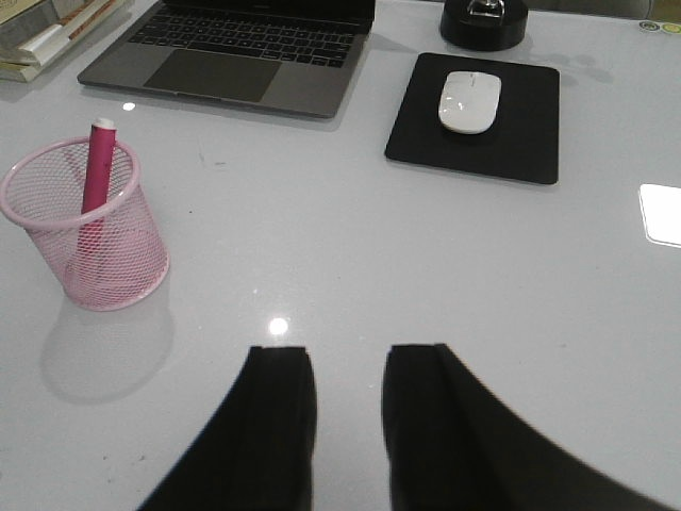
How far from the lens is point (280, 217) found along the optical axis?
467 millimetres

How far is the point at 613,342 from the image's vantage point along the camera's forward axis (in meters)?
0.378

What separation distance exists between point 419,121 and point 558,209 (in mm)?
170

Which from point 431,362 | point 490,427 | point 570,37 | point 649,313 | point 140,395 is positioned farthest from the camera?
point 570,37

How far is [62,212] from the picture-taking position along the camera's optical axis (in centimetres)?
40.1

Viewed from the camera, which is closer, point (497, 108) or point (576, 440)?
point (576, 440)

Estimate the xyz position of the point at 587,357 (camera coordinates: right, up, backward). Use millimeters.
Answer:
(176, -80, -371)

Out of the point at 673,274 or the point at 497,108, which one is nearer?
the point at 673,274

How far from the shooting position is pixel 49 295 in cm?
41.4

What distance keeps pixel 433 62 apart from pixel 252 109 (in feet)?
0.746

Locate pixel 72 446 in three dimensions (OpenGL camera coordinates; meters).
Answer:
(-0.167, -0.129, -0.335)

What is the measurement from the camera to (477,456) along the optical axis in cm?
7.7

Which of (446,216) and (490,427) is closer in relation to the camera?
(490,427)

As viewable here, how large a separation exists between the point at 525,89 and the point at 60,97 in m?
0.522

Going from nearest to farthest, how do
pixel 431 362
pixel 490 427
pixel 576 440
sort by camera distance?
pixel 490 427
pixel 431 362
pixel 576 440

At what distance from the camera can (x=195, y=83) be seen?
0.594 meters

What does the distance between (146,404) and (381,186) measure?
10.67 inches

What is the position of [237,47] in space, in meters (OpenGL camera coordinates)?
(-0.122, 0.240, -0.647)

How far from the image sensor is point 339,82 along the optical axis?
1.946 ft

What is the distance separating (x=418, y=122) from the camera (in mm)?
552

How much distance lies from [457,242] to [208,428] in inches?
15.01

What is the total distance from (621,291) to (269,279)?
27.4cm

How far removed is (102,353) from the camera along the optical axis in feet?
1.241
